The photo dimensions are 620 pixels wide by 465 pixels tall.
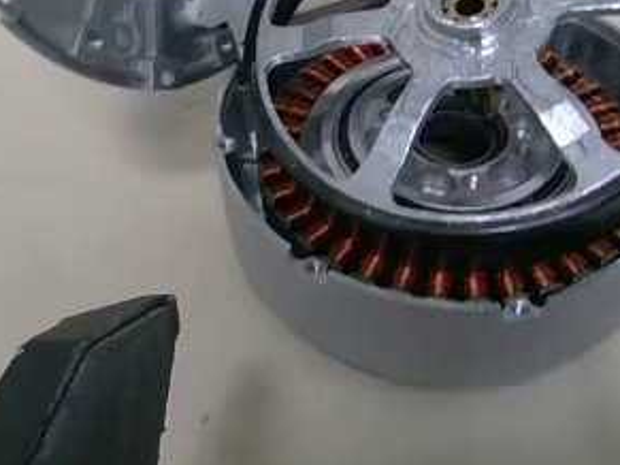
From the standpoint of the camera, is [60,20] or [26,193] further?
[26,193]

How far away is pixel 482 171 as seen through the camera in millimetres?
143

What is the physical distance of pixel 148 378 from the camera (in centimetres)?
9.7

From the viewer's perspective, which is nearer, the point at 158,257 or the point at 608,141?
the point at 608,141

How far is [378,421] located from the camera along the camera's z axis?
5.84 inches

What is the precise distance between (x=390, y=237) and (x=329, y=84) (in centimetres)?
3.4

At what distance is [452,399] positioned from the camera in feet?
0.494

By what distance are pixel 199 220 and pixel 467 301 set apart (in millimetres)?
69

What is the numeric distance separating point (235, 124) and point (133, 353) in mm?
77

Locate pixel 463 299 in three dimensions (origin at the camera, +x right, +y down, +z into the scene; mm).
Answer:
(24, 11, 131)

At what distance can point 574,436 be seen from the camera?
145 millimetres

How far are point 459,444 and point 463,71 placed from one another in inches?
2.49

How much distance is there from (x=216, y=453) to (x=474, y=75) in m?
0.076

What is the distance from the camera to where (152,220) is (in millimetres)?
179

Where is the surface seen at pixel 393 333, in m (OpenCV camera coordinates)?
(0.014, 0.017, 0.138)

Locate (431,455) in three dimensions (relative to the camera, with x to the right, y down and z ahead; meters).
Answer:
(0.021, 0.038, 0.144)

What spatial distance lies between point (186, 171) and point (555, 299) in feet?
0.297

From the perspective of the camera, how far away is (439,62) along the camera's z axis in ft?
0.440

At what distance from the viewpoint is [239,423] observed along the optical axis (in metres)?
0.149

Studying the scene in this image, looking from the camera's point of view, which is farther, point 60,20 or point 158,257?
point 158,257

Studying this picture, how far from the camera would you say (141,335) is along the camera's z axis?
94 mm
